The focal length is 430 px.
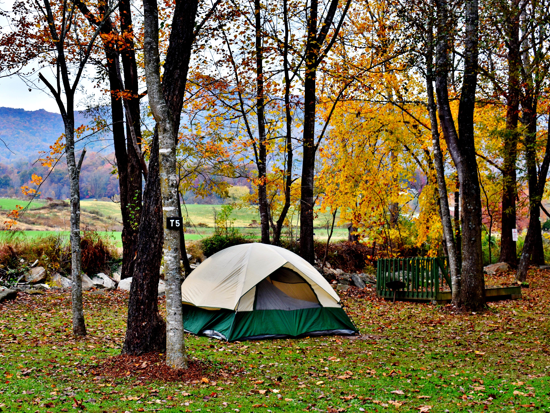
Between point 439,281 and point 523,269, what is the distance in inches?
123

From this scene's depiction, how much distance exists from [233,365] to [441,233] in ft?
38.0

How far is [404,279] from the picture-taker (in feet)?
42.1

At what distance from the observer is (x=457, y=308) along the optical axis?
419 inches

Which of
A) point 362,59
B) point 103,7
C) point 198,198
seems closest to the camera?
point 103,7

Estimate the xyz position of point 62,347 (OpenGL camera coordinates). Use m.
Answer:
(-3.34, -2.22, -6.69)

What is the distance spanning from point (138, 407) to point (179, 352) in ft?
3.80

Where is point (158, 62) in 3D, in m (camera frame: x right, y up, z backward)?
(-1.55, 1.91, -5.67)

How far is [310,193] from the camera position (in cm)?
1322

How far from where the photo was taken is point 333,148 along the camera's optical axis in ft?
54.4

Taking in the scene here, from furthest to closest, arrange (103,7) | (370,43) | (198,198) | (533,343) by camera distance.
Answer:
(198,198) → (370,43) → (103,7) → (533,343)

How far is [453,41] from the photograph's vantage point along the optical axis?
996 centimetres

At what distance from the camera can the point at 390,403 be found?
4706mm

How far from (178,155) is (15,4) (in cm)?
569

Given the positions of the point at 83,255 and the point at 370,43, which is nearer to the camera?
the point at 370,43

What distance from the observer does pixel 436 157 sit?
10.8 meters

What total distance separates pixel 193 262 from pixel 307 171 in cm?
678

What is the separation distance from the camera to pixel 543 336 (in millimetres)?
8076

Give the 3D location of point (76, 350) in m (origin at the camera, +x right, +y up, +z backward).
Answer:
(-3.04, -2.21, -6.53)

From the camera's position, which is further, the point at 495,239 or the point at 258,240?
the point at 495,239

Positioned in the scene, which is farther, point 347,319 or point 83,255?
point 83,255

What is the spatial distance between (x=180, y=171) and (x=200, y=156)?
0.80 meters

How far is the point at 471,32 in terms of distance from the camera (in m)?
9.67
